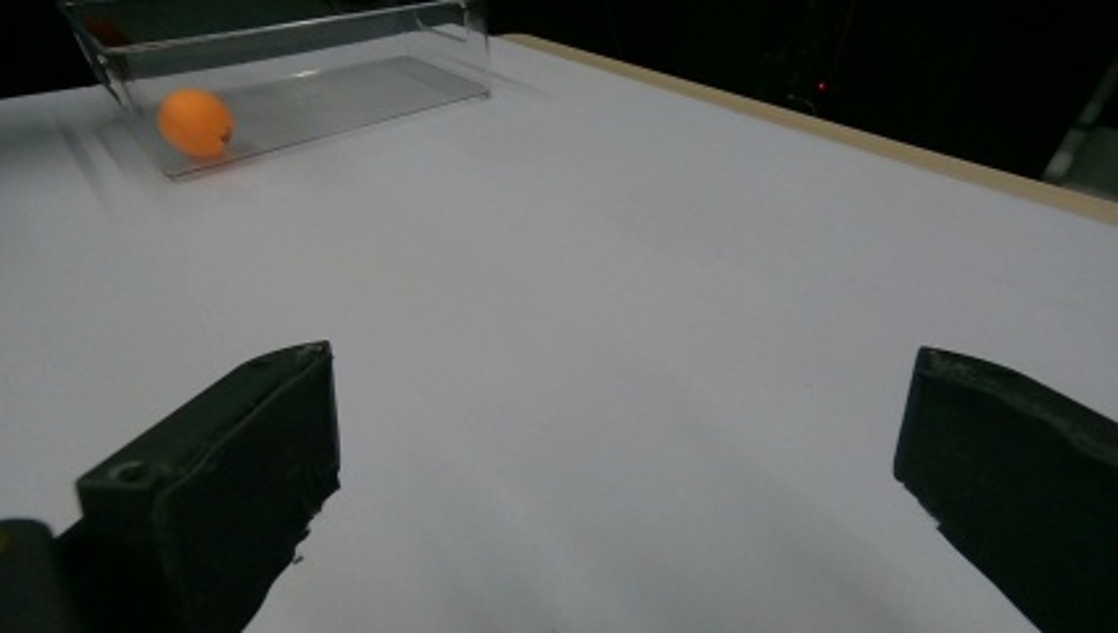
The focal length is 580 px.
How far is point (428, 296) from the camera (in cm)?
26.9
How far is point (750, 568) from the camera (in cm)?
16.7
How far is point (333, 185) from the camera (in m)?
0.358
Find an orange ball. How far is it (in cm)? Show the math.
Pixel: (196, 120)
Endpoints: (196, 90), (196, 156)
Size in pixels = 156 - 90 = 66 px
Real size ≈ 4.0 cm
Distance = focal length * real size / size in pixels = 580 * 4.0 / 66 = 35.2 cm
